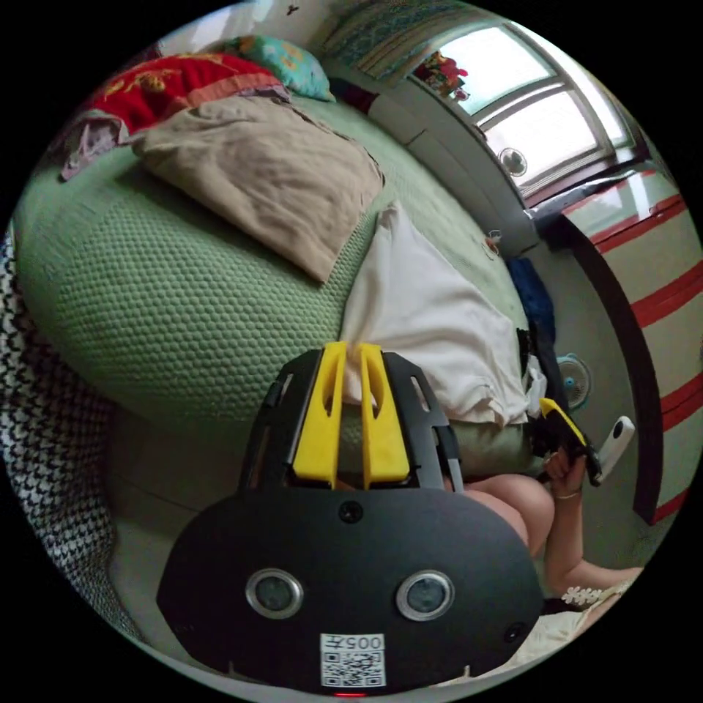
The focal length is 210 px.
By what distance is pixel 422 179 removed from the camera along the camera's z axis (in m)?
0.728

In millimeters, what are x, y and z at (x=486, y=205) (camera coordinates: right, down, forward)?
(1190, -1373, 1326)

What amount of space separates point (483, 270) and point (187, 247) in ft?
2.967

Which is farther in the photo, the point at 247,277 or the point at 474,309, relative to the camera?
the point at 474,309

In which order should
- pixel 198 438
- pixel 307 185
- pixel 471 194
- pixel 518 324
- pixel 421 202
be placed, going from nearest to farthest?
1. pixel 198 438
2. pixel 307 185
3. pixel 421 202
4. pixel 518 324
5. pixel 471 194

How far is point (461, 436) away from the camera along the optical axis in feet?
1.030

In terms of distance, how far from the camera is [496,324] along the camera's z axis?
0.544 metres

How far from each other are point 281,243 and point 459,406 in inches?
12.91

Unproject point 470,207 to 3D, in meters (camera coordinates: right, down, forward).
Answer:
(1.039, -1.347, 1.387)

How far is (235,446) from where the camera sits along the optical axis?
165mm

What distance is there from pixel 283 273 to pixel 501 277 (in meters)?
1.328

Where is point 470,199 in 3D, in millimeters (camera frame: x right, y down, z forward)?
(1020, -1393, 1326)

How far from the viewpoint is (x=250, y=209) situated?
0.558ft

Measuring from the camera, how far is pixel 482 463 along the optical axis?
0.378 m

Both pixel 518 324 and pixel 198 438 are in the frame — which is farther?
pixel 518 324

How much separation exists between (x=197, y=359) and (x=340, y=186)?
0.946ft

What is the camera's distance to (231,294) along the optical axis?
0.531 feet

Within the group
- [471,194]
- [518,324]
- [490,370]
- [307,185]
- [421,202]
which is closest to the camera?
[307,185]

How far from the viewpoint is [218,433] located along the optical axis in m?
0.158

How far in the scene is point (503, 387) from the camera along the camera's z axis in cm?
46.6

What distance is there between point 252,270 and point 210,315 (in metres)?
0.062

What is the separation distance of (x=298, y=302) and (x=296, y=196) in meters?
0.135

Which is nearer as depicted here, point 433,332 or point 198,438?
point 198,438
